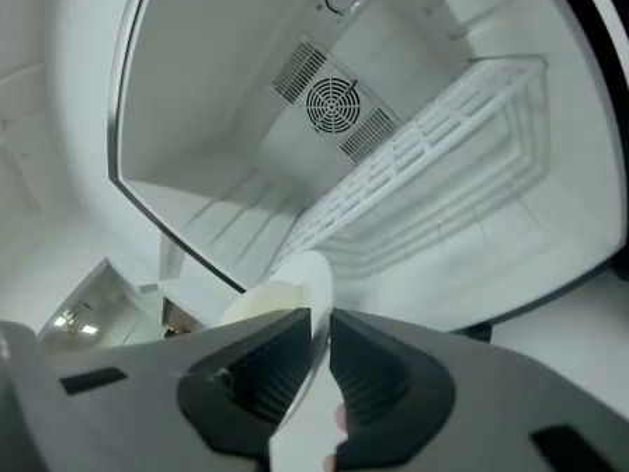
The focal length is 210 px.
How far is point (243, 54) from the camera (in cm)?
24.4
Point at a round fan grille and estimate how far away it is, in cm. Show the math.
Position in the image: (330, 106)
Edge pixels: (333, 77), (333, 132)
Size in the image = 132 - 77 = 55 px
Real size ≈ 8.1 cm
Distance = focal length · real size / size in the image = 210 · 8.1 / 55 = 30.9 cm
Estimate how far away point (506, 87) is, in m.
0.11
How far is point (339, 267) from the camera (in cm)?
37.9
